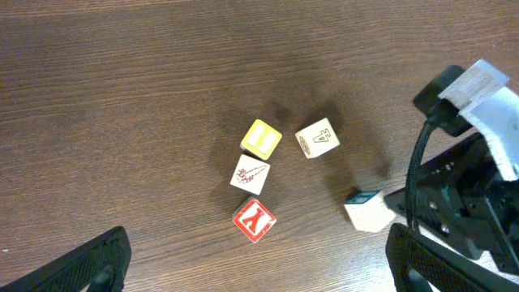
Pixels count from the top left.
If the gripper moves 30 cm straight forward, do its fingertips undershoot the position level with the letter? No
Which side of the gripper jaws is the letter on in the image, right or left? right
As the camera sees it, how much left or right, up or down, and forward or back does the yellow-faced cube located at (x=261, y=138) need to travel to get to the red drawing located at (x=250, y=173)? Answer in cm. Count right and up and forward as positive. [-1.1, -3.4, -0.4]
